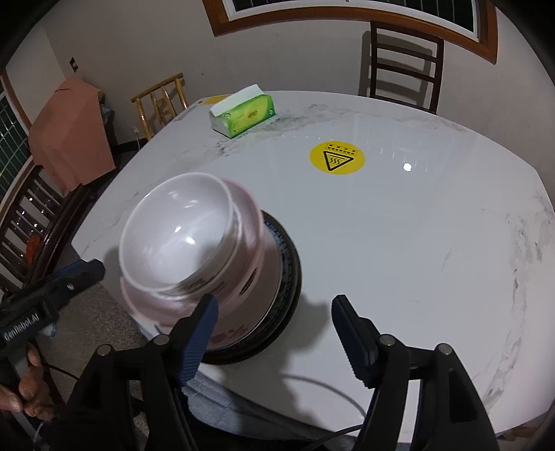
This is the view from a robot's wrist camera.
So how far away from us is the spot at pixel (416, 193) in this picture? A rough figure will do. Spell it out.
eleven inches
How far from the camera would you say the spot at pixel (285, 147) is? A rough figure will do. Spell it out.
fifteen inches
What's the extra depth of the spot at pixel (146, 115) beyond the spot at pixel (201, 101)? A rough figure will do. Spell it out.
twenty-eight inches
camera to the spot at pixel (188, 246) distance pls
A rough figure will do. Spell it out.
eight inches
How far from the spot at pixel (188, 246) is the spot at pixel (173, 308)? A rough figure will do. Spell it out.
three inches
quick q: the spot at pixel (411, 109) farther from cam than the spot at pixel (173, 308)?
yep
